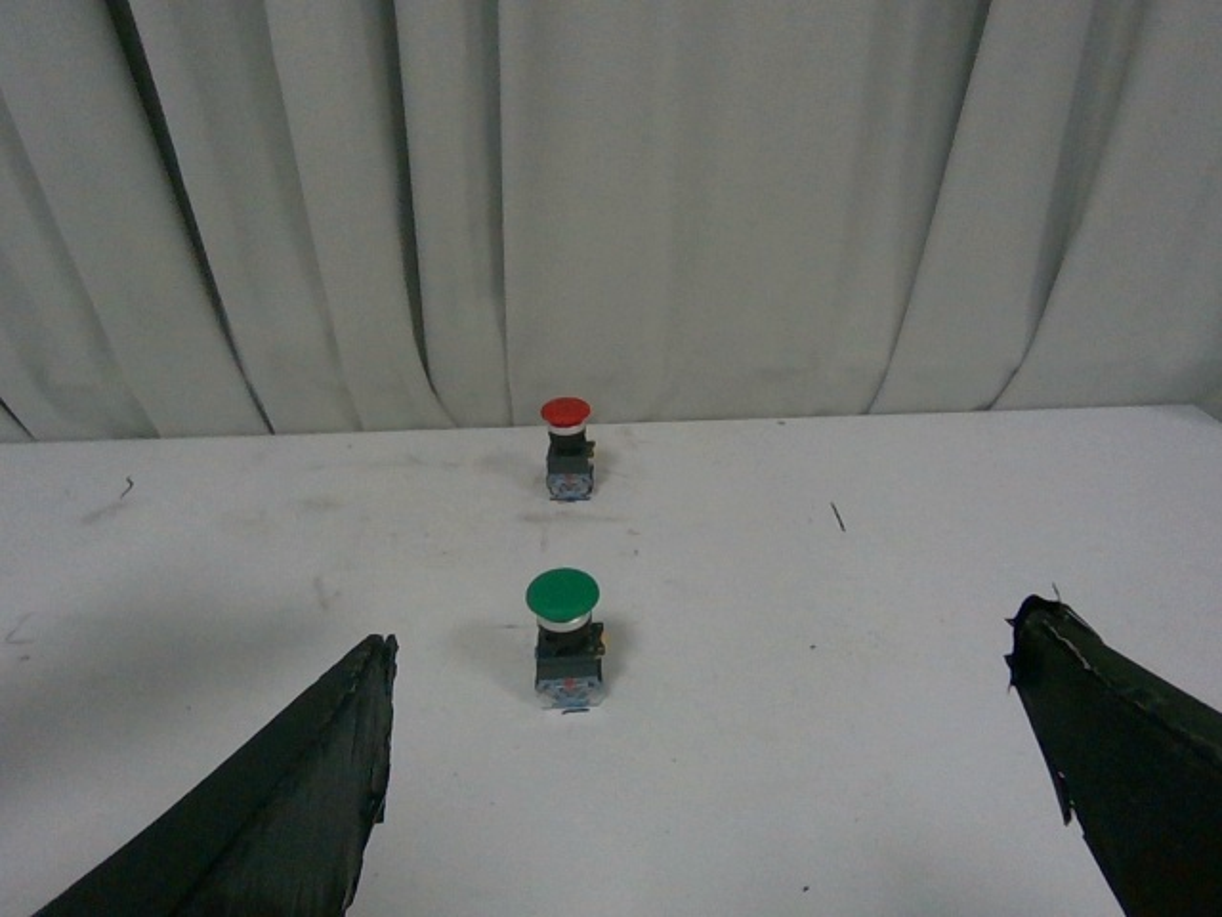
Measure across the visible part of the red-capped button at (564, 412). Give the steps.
Real size ≈ 3.6 cm
Endpoints: (541, 412), (589, 412)
Size in the image = 589 − 541 = 48 px
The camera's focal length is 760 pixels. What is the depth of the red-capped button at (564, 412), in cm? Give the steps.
Distance from the camera = focal length × real size ÷ size in the image = 760 × 3.6 ÷ 48 = 57.0 cm
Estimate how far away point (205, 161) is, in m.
0.561
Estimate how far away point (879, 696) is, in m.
0.425
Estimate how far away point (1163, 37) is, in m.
0.512
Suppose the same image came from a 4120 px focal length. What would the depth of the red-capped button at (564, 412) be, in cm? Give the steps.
Distance from the camera = focal length × real size ÷ size in the image = 4120 × 3.6 ÷ 48 = 309.0 cm
